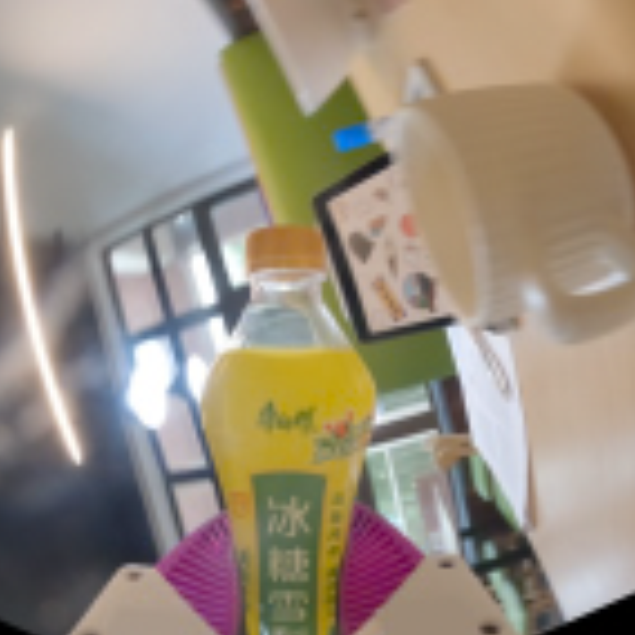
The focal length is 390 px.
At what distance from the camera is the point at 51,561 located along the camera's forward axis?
1.770 metres

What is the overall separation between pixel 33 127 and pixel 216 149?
44.99 inches

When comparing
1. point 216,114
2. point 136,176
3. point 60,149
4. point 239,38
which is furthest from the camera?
point 136,176

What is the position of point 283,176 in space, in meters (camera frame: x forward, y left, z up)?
(1.233, 0.104, 0.468)

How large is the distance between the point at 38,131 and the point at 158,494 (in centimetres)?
309.0

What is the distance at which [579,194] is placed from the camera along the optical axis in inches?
3.86

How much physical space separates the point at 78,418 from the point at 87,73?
8.059ft

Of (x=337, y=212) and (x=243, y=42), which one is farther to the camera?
(x=243, y=42)

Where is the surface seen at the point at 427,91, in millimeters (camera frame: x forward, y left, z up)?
(286, -97, 196)

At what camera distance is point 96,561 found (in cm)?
218.2

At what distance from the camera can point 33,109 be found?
104.8 centimetres

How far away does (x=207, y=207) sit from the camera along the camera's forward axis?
10.011ft

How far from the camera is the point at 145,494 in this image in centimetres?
307.6

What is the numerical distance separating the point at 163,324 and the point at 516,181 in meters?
3.296

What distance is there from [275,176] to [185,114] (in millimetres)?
833

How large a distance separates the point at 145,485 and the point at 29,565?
1540 millimetres

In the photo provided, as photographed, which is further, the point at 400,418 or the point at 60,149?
the point at 400,418

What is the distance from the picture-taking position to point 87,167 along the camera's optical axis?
5.595 feet

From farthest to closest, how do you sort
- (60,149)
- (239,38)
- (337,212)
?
(60,149) > (239,38) > (337,212)

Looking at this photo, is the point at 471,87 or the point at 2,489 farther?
the point at 2,489

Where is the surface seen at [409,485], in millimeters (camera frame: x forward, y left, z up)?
(2873, -757, -1324)

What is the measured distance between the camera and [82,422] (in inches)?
100.29

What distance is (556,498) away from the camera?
252 mm
